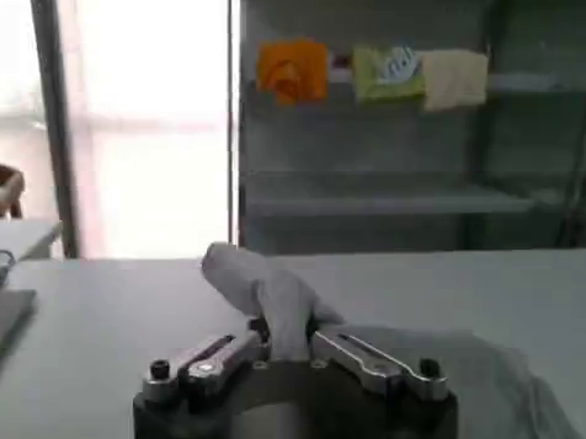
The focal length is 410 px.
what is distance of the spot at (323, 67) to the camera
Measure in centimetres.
That's 107.3 centimetres.
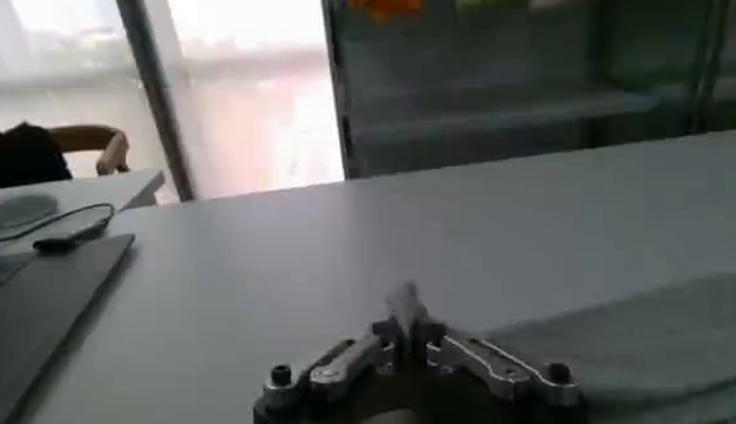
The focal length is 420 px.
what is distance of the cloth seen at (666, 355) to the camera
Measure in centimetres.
That's 26.1 centimetres.
